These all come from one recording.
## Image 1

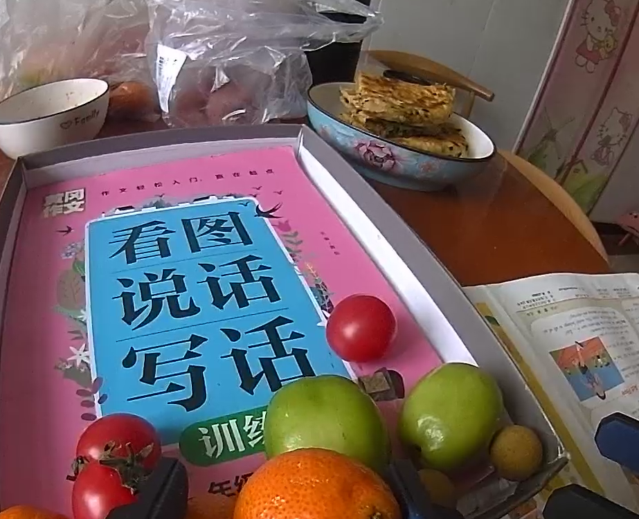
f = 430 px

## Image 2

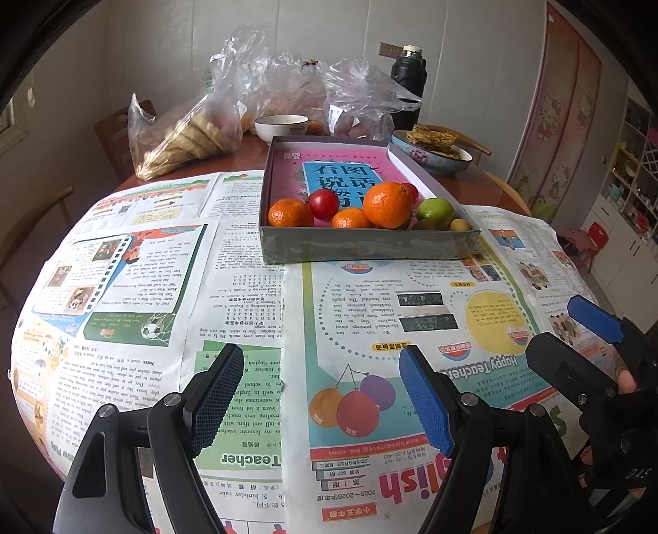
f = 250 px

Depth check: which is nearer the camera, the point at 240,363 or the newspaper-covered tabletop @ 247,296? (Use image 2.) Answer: point at 240,363
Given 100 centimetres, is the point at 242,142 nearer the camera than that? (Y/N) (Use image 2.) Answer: Y
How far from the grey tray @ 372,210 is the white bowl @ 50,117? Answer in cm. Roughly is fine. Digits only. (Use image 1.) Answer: 25
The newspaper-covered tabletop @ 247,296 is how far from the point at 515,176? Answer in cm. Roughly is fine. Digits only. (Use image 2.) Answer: 194
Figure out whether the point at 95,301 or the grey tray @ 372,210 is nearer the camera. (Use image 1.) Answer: point at 95,301
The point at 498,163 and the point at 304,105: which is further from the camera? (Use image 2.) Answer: point at 498,163
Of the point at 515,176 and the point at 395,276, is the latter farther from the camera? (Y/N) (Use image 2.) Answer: N
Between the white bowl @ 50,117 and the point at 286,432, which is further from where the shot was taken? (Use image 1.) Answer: white bowl @ 50,117
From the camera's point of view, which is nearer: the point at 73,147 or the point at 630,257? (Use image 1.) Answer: point at 73,147
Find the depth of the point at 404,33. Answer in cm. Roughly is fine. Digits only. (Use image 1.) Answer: 114
